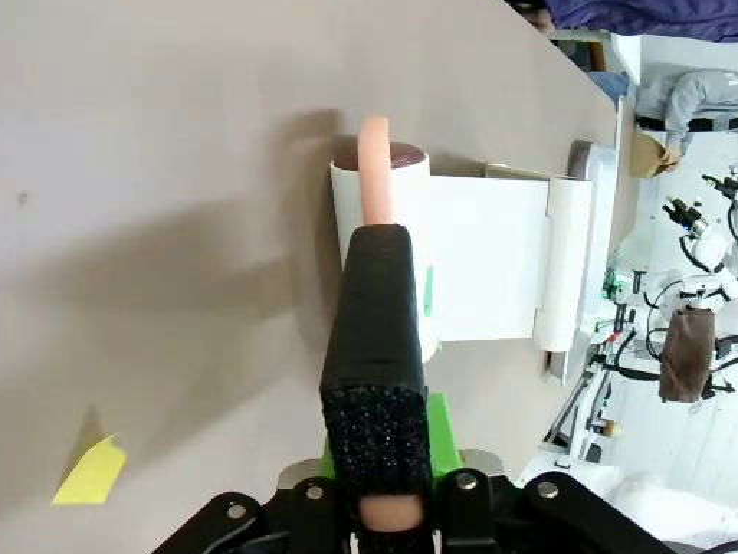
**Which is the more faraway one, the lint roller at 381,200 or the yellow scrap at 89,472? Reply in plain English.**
It would be the lint roller.

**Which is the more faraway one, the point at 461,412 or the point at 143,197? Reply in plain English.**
It would be the point at 461,412.

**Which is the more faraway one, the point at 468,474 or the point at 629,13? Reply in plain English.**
It would be the point at 629,13.

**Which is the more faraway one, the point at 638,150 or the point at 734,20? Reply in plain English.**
It would be the point at 638,150.

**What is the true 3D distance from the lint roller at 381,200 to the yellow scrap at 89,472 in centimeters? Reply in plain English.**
It comes to 14 cm.

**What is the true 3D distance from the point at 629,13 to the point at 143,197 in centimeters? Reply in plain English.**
Estimated: 51 cm.

